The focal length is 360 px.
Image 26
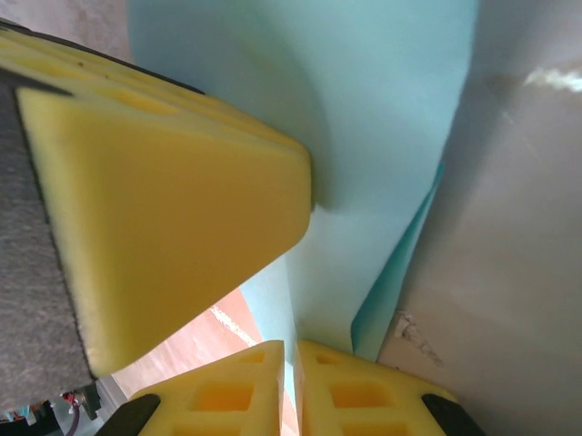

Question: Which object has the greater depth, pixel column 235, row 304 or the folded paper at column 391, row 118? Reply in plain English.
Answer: Looks like pixel column 235, row 304.

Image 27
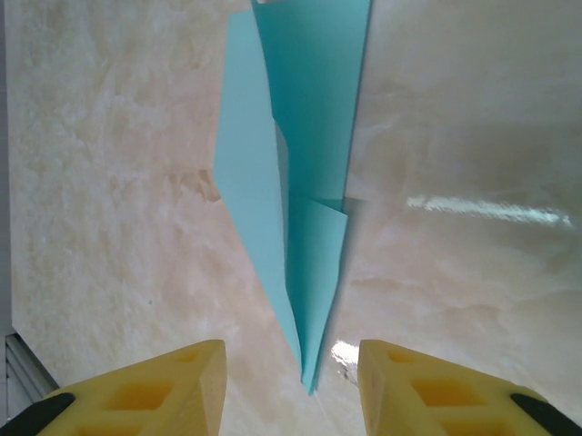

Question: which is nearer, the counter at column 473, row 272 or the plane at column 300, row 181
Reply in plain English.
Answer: It looks like the counter is nearer.

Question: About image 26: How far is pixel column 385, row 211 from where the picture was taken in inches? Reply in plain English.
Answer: It's 2.5 inches away.

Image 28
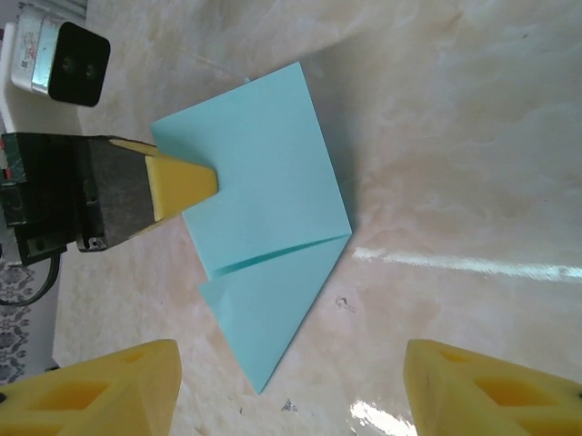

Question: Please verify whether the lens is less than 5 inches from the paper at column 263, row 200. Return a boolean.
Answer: False

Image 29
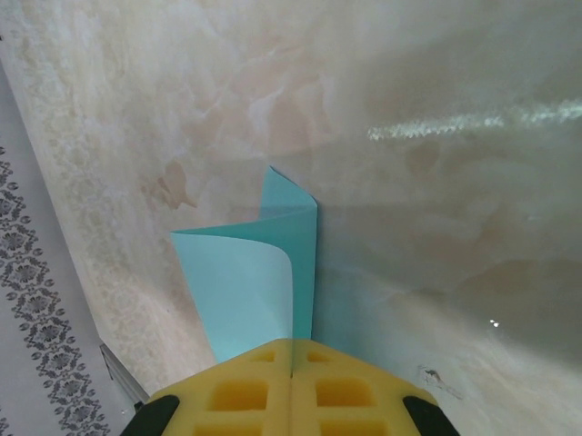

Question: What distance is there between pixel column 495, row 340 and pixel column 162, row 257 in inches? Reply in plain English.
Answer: Roughly 8.7 inches.

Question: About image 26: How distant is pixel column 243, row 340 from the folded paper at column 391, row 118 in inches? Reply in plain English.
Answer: That's roughly 3.3 inches.

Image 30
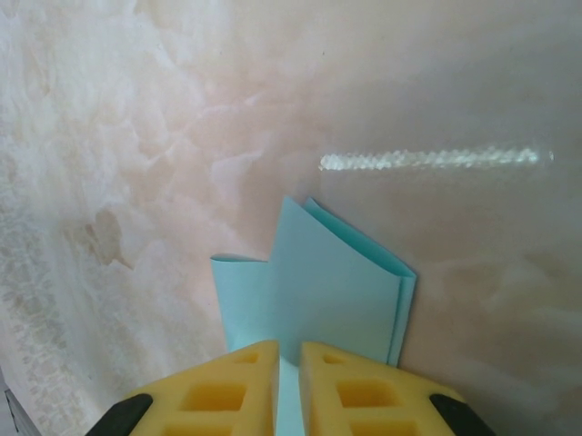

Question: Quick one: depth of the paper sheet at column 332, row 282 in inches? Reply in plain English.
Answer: About 3.3 inches from the camera.

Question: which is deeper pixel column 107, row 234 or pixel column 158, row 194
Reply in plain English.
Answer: Pixel column 107, row 234.

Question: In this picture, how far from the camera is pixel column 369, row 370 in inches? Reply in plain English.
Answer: Close to 2.8 inches.

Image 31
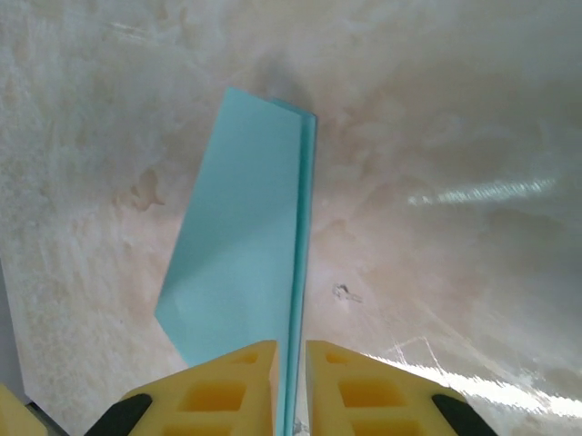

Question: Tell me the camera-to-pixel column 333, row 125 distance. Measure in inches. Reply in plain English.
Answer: I'd say 5.7 inches.

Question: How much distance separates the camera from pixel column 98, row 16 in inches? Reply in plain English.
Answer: Roughly 10.1 inches.

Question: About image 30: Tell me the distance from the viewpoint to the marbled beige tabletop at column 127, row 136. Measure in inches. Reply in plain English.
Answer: The camera is 5.0 inches from the marbled beige tabletop at column 127, row 136.

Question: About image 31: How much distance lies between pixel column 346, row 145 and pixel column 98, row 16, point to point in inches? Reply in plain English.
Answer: Looks like 9.1 inches.

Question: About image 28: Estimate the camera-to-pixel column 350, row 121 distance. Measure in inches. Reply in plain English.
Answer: About 8.3 inches from the camera.

